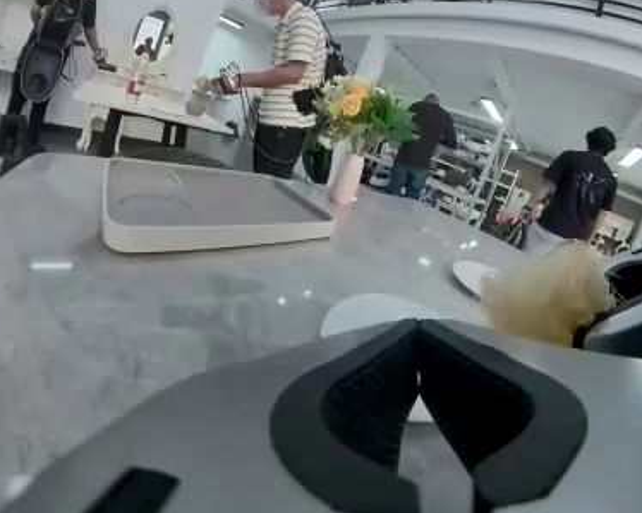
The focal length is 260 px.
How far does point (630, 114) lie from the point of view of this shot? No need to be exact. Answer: 131 cm
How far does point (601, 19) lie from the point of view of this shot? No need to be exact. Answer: 70 cm
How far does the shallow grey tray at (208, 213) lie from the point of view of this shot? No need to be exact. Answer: 36 cm
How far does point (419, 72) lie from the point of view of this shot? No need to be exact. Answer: 374 cm
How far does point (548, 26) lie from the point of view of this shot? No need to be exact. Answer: 112 cm
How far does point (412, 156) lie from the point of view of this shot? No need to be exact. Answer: 196 cm
